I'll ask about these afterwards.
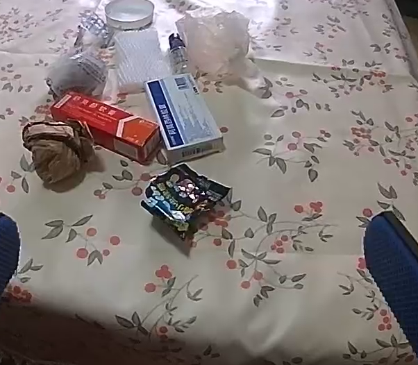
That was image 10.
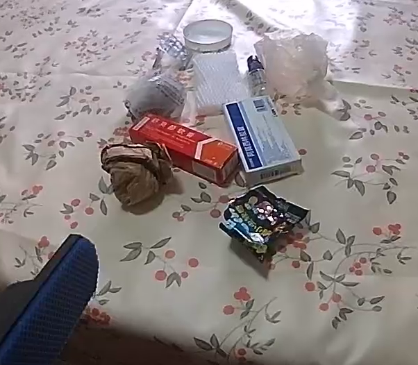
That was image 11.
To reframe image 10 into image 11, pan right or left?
left
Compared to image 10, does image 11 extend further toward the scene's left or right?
left
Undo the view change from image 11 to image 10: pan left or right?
left
